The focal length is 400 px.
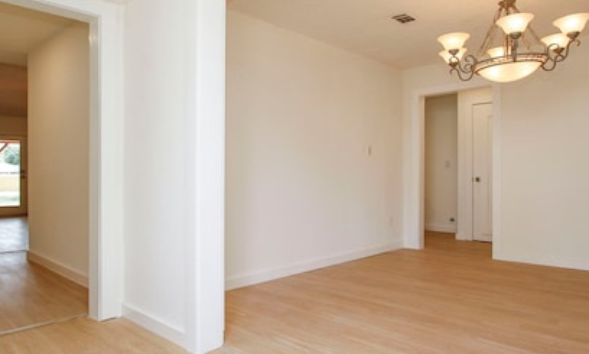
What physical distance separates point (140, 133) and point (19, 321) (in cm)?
161

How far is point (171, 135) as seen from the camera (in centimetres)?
263

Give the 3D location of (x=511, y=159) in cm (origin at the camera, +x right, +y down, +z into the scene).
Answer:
(272, -23, 517)

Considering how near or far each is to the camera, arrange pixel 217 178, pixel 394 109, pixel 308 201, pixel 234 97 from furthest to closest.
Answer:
1. pixel 394 109
2. pixel 308 201
3. pixel 234 97
4. pixel 217 178

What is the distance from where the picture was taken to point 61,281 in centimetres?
402

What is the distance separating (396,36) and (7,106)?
27.5ft

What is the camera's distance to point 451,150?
751 centimetres

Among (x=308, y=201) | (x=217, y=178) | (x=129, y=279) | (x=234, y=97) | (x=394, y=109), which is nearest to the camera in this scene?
(x=217, y=178)

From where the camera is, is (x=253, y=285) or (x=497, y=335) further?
(x=253, y=285)

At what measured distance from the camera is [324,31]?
4.28 metres

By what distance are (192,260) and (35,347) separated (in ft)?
3.68

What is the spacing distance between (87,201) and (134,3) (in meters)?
1.95

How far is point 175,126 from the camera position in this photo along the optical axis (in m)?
2.59

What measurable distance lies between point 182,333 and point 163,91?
156cm

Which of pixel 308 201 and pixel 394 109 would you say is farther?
pixel 394 109

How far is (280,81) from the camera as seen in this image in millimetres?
4195

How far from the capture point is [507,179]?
205 inches

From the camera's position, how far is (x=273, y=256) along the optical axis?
4.16 m

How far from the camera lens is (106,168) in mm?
2973

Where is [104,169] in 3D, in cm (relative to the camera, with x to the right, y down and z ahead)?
(-141, -6, 297)

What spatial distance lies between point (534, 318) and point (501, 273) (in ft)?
4.86

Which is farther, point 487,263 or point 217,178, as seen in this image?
point 487,263

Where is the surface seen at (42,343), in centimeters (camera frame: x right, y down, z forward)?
(-159, 104, 254)
